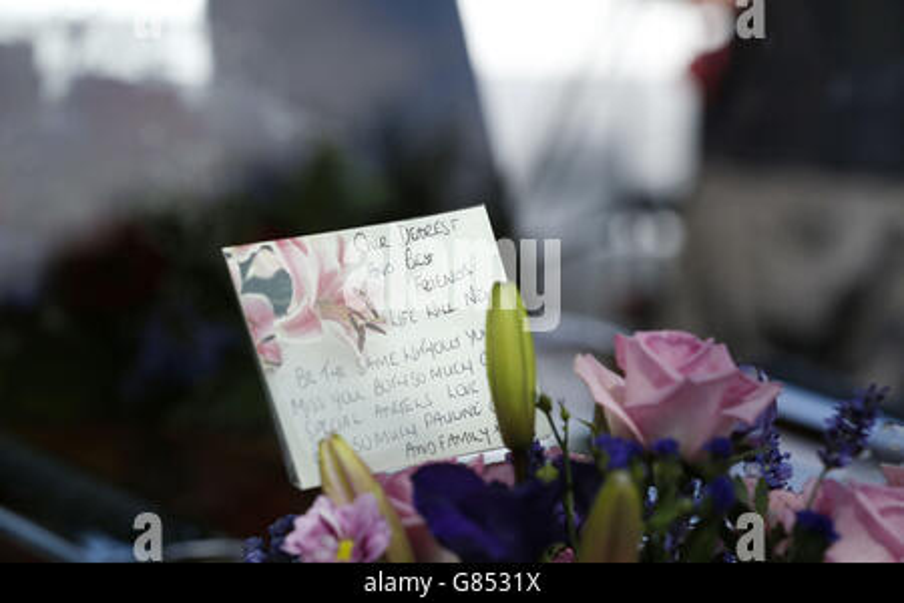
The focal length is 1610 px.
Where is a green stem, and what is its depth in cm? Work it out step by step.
Pixel: (567, 479)
Edge pixels: (551, 413), (575, 547)
Span in pixels = √((575 - 551)² + (547 - 413)²) = 136 px
Actual span ≈ 4.7 cm
Distance = focal length · actual span / span in pixels = 1610 · 4.7 / 136 = 55.6 cm
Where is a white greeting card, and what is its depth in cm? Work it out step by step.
Pixel: (376, 338)
Edge pixels: (236, 288), (487, 380)
Span in pixels = √((487 - 236)² + (380 - 288)²) = 267 px
Actual span ≈ 10.0 cm
Distance = focal length · actual span / span in pixels = 1610 · 10.0 / 267 = 60.3 cm
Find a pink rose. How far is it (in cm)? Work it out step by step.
Pixel: (673, 390)
Edge pixels: (575, 370), (774, 400)
Span in pixels = √((774 - 575)² + (400 - 370)²) = 201 px
Actual span ≈ 6.9 cm
Distance = focal length · actual span / span in pixels = 1610 · 6.9 / 201 = 55.3 cm
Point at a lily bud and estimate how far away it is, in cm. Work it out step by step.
Pixel: (511, 366)
Edge pixels: (503, 284), (519, 449)
Span in pixels = √((519 - 503)² + (449 - 284)²) = 166 px
Actual span ≈ 5.7 cm
Distance = focal length · actual span / span in pixels = 1610 · 5.7 / 166 = 55.3 cm
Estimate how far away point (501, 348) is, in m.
0.552
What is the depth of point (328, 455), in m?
0.547
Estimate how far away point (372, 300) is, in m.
0.608
